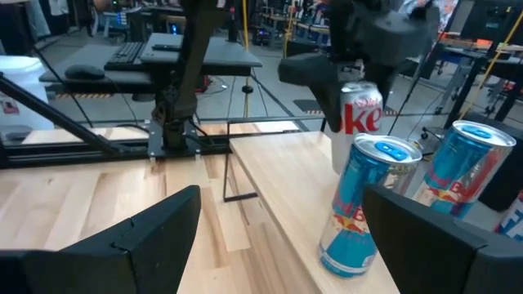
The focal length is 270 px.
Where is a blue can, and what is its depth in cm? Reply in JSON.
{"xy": [509, 228], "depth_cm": 22.5}
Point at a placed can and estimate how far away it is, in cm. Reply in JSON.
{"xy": [386, 158], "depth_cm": 19.7}
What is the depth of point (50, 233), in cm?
43.4
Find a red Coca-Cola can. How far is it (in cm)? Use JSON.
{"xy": [360, 97], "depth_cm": 31.4}
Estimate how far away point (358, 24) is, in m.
0.278
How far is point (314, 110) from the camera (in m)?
3.297
